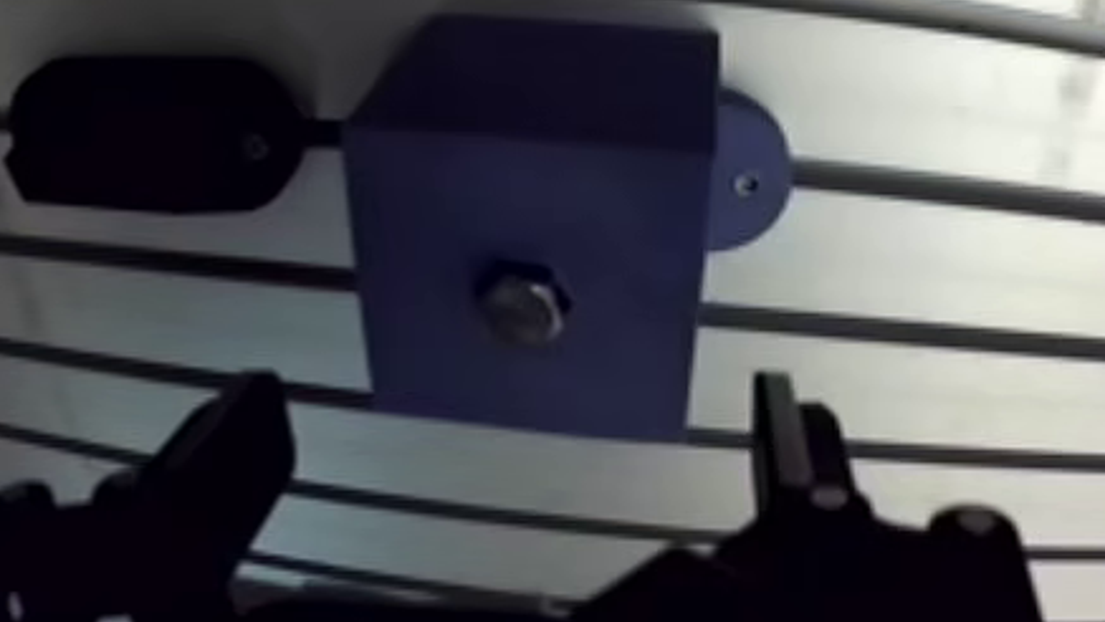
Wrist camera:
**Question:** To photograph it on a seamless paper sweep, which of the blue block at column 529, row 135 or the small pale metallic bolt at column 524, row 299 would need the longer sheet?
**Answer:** The blue block.

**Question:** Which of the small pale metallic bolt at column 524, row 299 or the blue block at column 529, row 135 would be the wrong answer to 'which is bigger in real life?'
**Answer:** The small pale metallic bolt.

